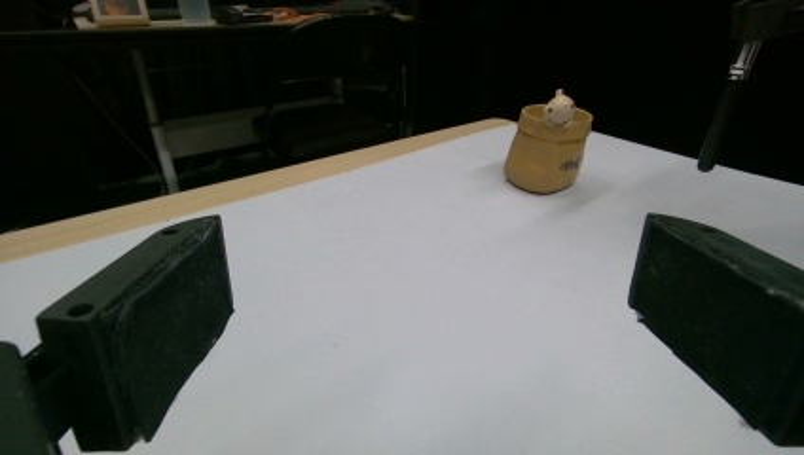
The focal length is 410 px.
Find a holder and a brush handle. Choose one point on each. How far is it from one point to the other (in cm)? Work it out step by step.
Holder: at (548, 150), depth ≈ 42.0 cm
Brush handle: at (721, 122), depth ≈ 31.5 cm
Offset in the image plane ≈ 9.7 cm
Depth offset = 42.0 - 31.5 = 10.5 cm
Straight-line distance = √(offset in the image plane² + depth offset²) = √(9.7² + 10.5²) = 14.3 cm
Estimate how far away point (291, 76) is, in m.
1.125
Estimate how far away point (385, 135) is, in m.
1.374
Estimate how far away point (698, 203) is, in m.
0.435
